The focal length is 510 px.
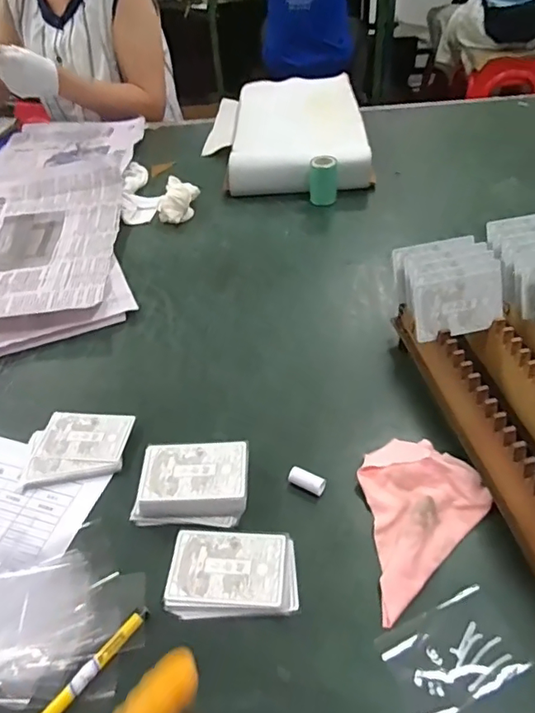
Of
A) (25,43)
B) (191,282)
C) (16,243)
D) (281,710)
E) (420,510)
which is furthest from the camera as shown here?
(25,43)

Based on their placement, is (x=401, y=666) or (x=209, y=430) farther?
(x=209, y=430)

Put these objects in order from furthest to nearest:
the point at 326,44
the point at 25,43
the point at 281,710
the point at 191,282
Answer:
the point at 326,44 > the point at 25,43 > the point at 191,282 > the point at 281,710

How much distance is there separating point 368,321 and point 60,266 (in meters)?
0.43

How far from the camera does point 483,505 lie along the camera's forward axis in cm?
41.2

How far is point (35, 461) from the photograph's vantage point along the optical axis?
18.69 inches

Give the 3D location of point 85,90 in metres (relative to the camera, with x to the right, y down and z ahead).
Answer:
(-0.405, -0.593, 1.146)

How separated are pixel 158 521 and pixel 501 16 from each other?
2388 millimetres

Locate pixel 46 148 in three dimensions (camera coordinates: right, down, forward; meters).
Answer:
(-0.442, -0.416, 1.031)

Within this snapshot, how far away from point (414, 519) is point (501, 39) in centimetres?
231.6

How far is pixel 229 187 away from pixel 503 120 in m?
0.56

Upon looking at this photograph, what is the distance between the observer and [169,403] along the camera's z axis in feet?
1.72

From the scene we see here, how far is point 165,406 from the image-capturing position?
1.704 feet

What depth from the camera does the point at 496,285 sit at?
0.47m

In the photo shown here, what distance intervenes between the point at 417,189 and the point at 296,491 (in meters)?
0.58

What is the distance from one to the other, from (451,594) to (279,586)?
123 millimetres

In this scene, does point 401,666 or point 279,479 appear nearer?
point 401,666

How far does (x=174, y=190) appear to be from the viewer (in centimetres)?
77.4

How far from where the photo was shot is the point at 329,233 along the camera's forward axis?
2.435 ft

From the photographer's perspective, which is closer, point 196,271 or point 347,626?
point 347,626

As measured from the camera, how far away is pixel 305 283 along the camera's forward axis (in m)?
0.65

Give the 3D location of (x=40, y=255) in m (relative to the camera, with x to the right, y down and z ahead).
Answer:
(-0.328, -0.146, 0.741)

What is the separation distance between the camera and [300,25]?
2061 mm
